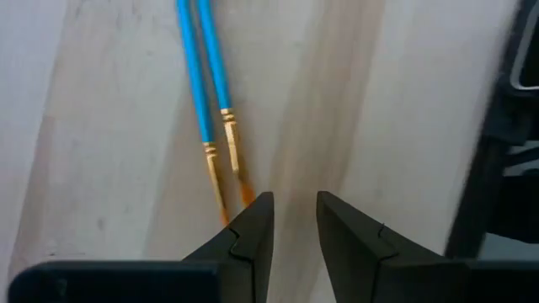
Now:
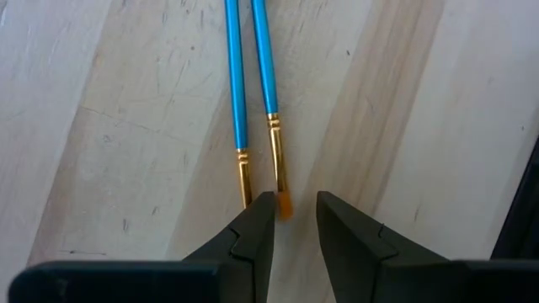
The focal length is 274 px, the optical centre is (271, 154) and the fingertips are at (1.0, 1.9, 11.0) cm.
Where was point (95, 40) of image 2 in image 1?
[54, 48]
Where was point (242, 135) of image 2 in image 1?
[207, 130]
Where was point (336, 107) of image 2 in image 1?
[291, 98]
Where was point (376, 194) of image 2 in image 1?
[336, 181]
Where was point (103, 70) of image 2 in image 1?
[64, 76]
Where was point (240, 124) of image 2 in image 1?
[204, 120]
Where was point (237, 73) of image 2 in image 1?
[196, 74]
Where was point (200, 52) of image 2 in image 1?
[156, 56]
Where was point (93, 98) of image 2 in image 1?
[58, 106]
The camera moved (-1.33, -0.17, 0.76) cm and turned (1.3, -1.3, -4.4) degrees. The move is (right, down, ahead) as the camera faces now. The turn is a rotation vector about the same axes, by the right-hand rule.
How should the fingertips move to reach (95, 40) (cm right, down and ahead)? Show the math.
Match in image 1: (54, 48)
Lens distortion: small
Without the rotation = (54, 48) rotated by (-1.3, 1.3, 4.4) degrees = (74, 41)
Disparity in x = 74 - 95 = -21 px
Pixels from centre = 74 - 271 = -197 px
Depth = (focal length · move right - pixels from centre · move ahead) / disparity = (274 · (-1.33) - (-197) · 0.76) / (-21) = (-364.42 - (-149.72)) / (-21) = -214.7 / (-21) = 10.2 cm
Right of the camera ≈ -6.7 cm
Down from the camera ≈ -4.3 cm
Offset = (right, down, depth) - fingertips = (-6.7, -4.3, 10.2) - (1.0, 1.9, 11.0) = (-7.7, -6.2, -0.8) cm
Between the fingers? no
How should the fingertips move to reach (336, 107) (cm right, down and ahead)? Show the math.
Match in image 1: (291, 98)
Lens distortion: small
Without the rotation = (291, 98) rotated by (-1.3, 1.3, 4.4) degrees = (301, 106)
Disparity in x = 301 - 336 = -35 px
Pixels from centre = 301 - 271 = 30 px
Depth = (focal length · move right - pixels from centre · move ahead) / disparity = (274 · (-1.33) - 30 · 0.76) / (-35) = (-364.42 - 22.8) / (-35) = -387.22 / (-35) = 11.1 cm
Right of the camera = (x - centre x) · depth / focal length = (336 - 271) · 11.1 / 274 = 2.6 cm
Down from the camera = (y - centre y) · depth / focal length = (107 - 154) · 11.1 / 274 = -1.9 cm
Offset = (right, down, depth) - fingertips = (2.6, -1.9, 11.1) - (1.0, 1.9, 11.0) = (1.6, -3.8, 0.1) cm
Between the fingers? no
